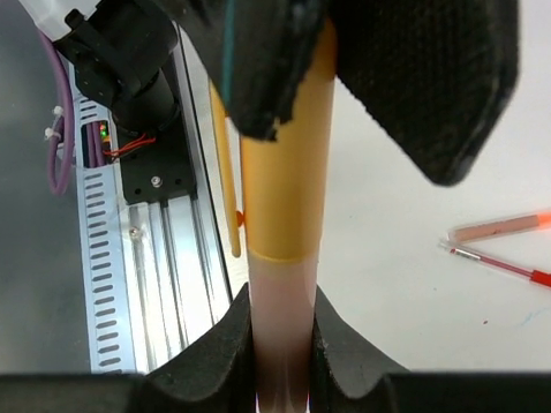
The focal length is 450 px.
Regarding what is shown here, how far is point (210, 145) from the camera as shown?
0.467m

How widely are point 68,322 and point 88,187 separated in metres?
0.134

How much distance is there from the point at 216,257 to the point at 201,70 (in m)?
0.218

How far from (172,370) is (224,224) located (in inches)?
13.86

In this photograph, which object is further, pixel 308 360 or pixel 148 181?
pixel 148 181

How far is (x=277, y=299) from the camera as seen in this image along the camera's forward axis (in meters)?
0.097

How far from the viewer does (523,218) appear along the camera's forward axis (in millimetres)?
404

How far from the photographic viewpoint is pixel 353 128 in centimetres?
45.8

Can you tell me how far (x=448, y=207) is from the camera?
16.39 inches

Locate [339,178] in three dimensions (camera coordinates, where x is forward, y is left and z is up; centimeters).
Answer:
(43.8, -6.2, 2.7)

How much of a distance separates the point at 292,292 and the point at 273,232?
0.017 m

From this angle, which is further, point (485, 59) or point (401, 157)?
point (401, 157)

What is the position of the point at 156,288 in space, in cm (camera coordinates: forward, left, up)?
(40.7, 10.8, -7.5)

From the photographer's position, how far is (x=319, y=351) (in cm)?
9.1

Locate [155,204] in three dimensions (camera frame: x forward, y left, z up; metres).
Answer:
(0.442, 0.117, 0.001)

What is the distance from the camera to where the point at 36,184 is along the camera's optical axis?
1.519 ft

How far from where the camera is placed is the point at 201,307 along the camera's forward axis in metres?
0.397

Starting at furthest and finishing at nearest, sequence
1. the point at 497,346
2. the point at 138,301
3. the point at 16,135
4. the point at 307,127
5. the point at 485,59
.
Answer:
the point at 16,135 → the point at 138,301 → the point at 497,346 → the point at 307,127 → the point at 485,59

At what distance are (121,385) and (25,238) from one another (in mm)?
466

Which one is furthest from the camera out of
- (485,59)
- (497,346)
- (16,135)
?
(16,135)

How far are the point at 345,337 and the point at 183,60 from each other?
472mm

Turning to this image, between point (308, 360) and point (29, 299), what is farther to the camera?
point (29, 299)

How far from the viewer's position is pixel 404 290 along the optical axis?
0.388 meters
